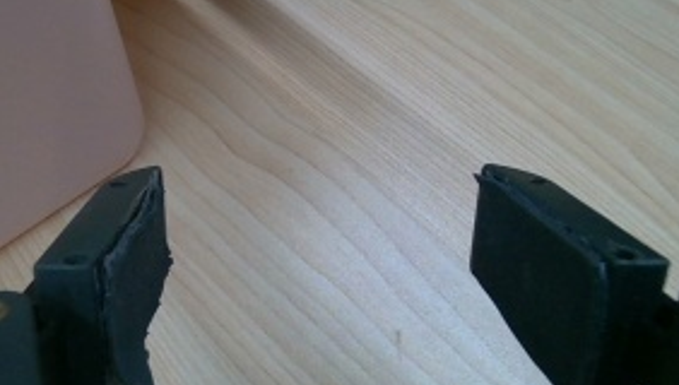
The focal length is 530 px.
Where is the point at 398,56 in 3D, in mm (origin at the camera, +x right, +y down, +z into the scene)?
(27, -64, 249)

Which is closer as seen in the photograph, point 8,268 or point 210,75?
point 8,268

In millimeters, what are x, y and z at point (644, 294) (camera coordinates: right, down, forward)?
(39, 13, 73)

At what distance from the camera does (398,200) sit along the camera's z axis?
0.213 metres

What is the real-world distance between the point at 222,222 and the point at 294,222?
2.8 centimetres

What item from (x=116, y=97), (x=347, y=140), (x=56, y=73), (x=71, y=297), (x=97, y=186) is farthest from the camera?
(x=347, y=140)

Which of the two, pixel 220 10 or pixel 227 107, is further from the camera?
pixel 220 10

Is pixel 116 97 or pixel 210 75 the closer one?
pixel 116 97

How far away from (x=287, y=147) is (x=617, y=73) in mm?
161

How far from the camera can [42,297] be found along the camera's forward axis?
6.5cm

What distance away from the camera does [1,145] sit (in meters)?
0.146

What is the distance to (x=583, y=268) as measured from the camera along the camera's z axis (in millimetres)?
75

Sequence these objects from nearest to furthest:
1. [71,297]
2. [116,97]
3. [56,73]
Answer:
[71,297] < [56,73] < [116,97]

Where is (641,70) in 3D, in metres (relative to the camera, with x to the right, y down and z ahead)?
(0.141, -0.058, 0.261)

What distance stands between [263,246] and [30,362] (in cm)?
14.2

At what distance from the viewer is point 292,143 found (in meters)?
0.219

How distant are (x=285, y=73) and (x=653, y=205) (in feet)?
0.529

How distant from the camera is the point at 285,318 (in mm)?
185

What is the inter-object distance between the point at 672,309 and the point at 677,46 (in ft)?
0.810

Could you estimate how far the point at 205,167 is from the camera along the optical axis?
0.209 meters

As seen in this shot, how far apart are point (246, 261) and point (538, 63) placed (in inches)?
6.55

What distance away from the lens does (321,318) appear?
0.612ft

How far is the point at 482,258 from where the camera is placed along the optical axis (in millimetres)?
102
